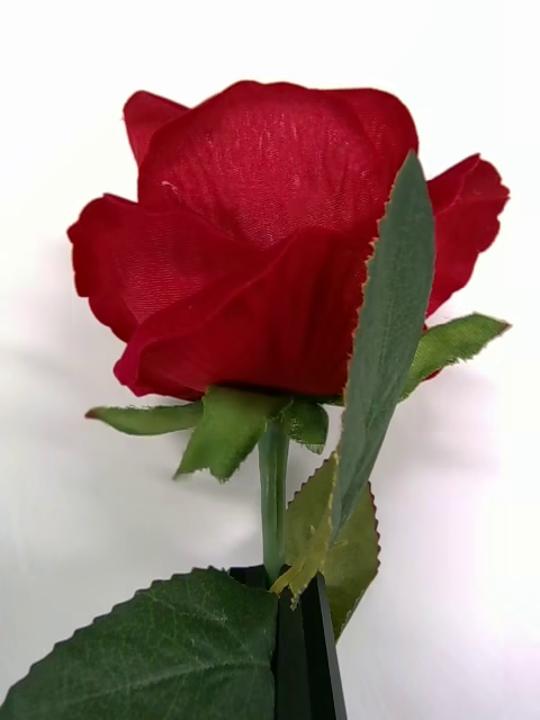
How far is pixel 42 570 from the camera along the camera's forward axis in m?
0.139

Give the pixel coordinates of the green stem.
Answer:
(271, 496)
